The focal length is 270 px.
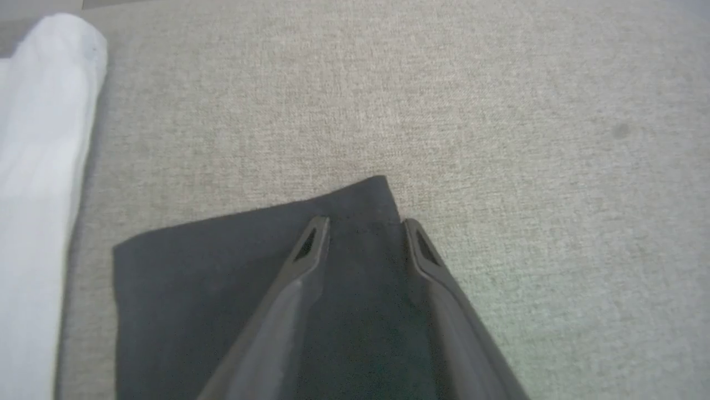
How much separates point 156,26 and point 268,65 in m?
0.055

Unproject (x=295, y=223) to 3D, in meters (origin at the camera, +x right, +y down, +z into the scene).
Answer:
(-0.020, 0.008, 0.093)

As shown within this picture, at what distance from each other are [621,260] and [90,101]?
0.207 meters

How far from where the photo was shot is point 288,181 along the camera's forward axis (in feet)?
0.307

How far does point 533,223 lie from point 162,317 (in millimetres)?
129

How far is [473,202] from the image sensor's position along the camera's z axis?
0.322 feet

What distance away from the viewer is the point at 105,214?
0.089 metres

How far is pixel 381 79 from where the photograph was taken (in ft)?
0.362

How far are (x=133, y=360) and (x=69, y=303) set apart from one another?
0.028 metres

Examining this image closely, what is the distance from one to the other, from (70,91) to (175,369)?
10.5cm

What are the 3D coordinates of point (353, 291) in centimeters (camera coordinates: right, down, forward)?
(-0.1, 3.0, 9.0)

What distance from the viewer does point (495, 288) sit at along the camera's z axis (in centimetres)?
9.1

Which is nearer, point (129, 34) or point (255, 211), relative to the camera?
point (255, 211)

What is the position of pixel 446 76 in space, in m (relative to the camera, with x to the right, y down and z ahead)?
(0.038, -0.051, 0.113)

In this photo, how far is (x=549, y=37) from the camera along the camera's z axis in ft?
0.408

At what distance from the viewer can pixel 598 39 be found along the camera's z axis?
0.127 metres

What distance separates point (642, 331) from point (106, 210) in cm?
19.2

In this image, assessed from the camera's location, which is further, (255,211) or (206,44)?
(206,44)

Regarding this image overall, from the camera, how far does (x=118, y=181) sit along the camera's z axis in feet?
0.303

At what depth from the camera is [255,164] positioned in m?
0.095
